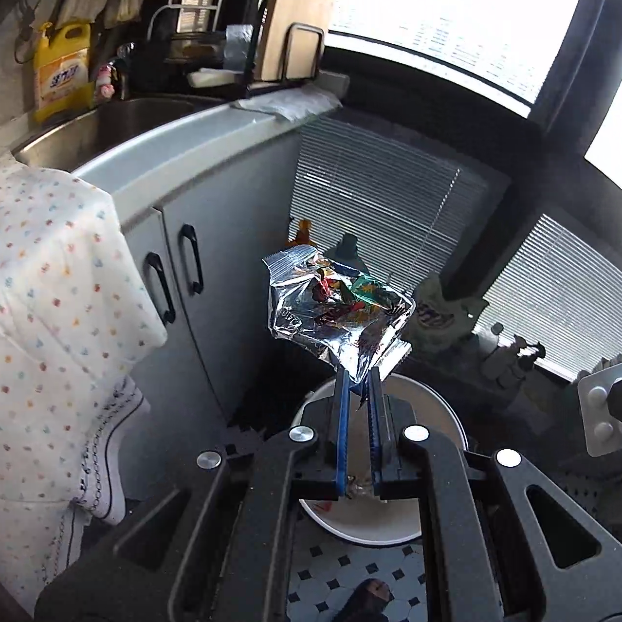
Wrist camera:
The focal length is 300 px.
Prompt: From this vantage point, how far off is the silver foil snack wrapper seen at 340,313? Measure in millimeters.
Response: I'd estimate 147 mm.

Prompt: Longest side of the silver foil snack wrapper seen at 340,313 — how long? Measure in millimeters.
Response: Roughly 79 mm.

